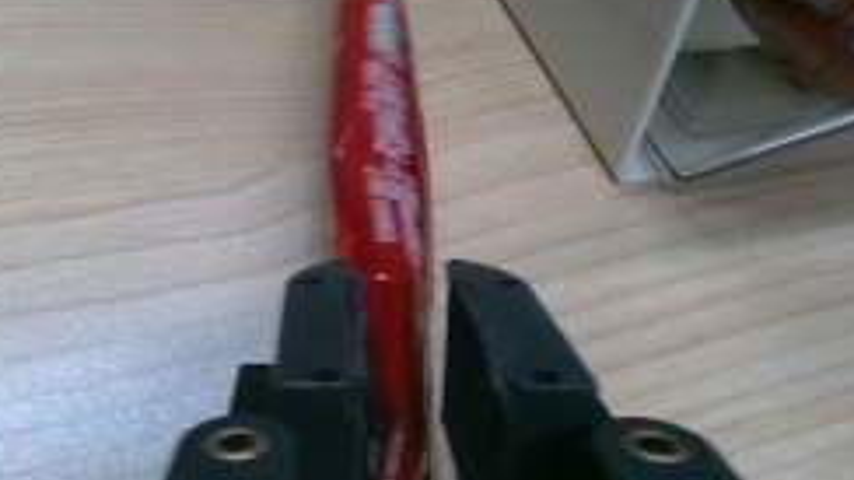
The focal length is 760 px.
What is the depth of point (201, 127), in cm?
14.8
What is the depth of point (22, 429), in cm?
11.2
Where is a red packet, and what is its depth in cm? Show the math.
Pixel: (379, 169)
Opposite edges: (337, 246), (428, 240)
Span in pixels = sqrt((428 - 337)^2 + (246 - 240)^2) = 91 px
Physical span: about 1.3 cm
Depth = focal length * physical span / span in pixels = 760 * 1.3 / 91 = 10.9 cm
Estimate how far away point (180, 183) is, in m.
0.140
